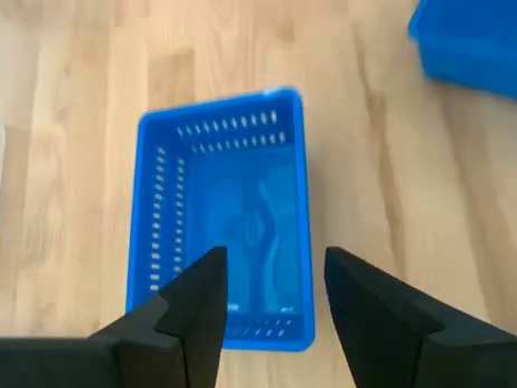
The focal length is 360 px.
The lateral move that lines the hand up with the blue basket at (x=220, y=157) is 0.030 m to the left.
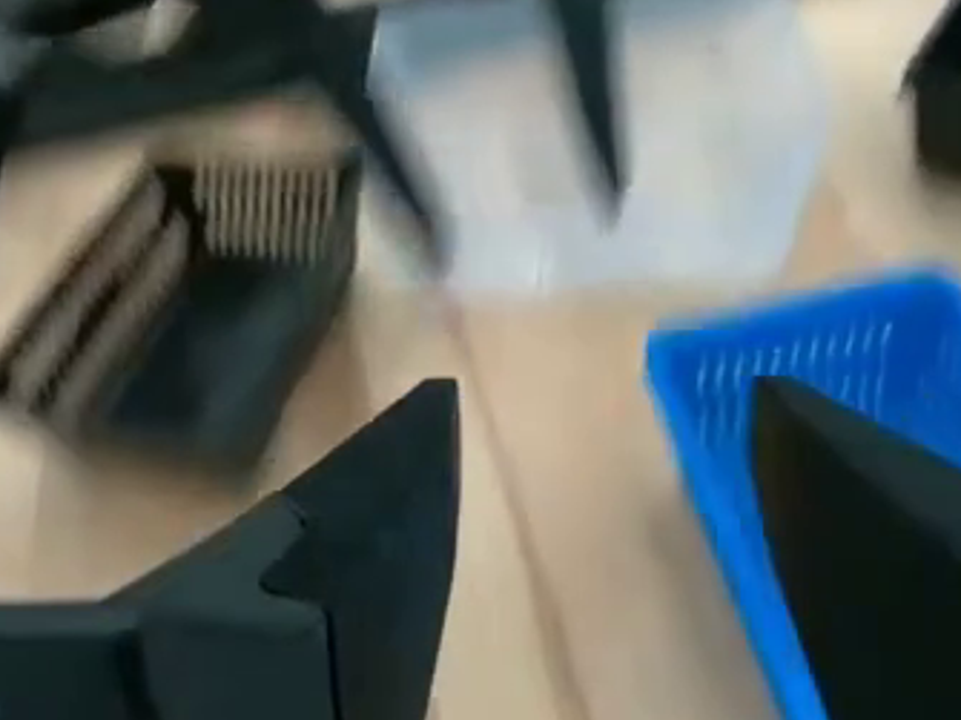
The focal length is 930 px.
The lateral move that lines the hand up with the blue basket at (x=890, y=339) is 0.124 m to the right.
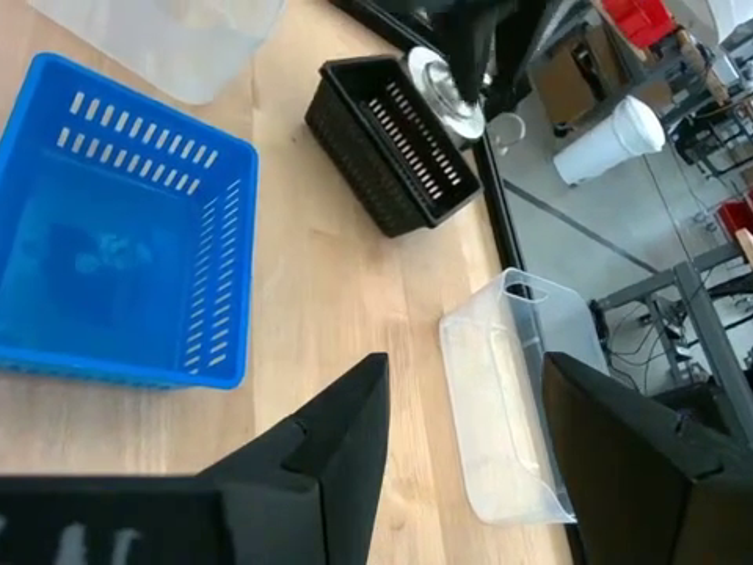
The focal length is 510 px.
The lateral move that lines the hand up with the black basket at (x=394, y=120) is 0.033 m to the left.
